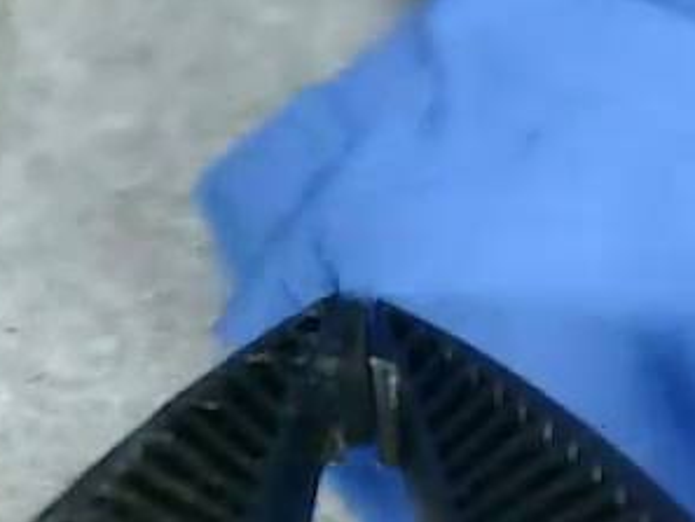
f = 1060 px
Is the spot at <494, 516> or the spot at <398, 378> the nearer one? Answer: The spot at <494, 516>, by the look of it.
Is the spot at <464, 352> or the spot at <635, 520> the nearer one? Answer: The spot at <635, 520>, by the look of it.
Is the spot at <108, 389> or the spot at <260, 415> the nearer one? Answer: The spot at <260, 415>, by the look of it.
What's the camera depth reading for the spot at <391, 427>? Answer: It's 0.123 m away.
